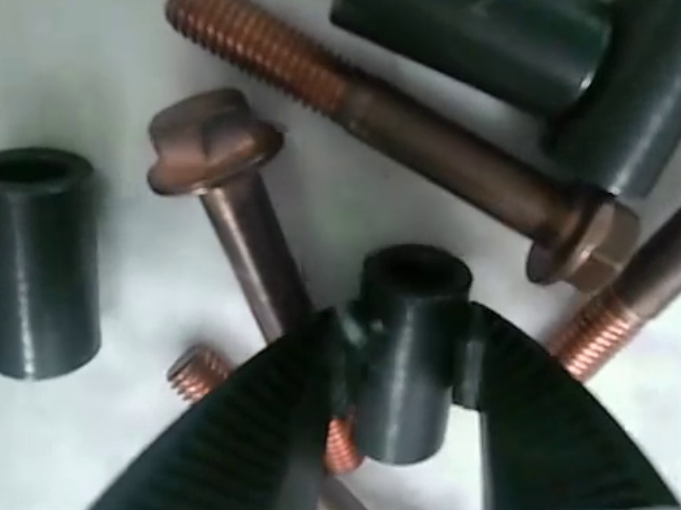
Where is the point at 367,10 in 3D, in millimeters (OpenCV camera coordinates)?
(3, -31, 89)

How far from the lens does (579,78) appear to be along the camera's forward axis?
8.8 centimetres

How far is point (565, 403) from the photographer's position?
10.0 centimetres

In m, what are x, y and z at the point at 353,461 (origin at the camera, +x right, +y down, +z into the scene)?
(0.003, 0.038, 0.130)

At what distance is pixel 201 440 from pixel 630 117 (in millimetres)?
72

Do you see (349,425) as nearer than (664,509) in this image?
No

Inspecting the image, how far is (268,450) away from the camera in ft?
0.316

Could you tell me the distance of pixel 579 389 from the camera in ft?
0.336

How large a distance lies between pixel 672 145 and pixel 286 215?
0.061 m

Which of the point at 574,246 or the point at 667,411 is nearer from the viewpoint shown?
the point at 574,246

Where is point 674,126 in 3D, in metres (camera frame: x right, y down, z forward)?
(0.045, -0.017, 0.091)

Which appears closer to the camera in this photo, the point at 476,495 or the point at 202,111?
the point at 202,111

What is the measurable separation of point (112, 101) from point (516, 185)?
6.4 centimetres

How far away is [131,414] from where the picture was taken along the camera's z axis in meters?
0.140

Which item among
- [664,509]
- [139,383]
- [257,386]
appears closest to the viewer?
[664,509]

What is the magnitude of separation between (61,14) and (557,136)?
0.076 metres

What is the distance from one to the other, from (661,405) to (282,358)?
2.74 inches

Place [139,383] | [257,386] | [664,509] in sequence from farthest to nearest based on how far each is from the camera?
[139,383] > [257,386] > [664,509]

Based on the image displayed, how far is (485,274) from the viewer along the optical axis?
11.8 centimetres

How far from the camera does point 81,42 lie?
0.363 feet

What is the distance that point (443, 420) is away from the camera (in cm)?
12.1

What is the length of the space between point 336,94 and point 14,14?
0.166 ft

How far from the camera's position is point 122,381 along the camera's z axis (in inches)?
5.37
